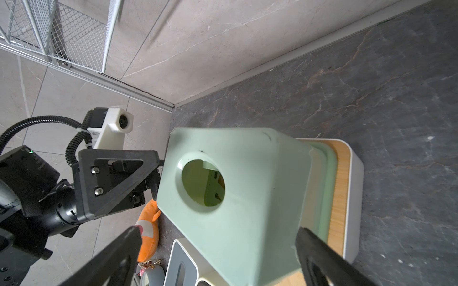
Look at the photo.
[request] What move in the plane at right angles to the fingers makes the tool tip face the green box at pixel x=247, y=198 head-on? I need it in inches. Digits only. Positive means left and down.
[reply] [-0.7, -0.2]
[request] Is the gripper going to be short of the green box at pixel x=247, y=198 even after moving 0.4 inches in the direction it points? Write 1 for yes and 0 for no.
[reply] 1
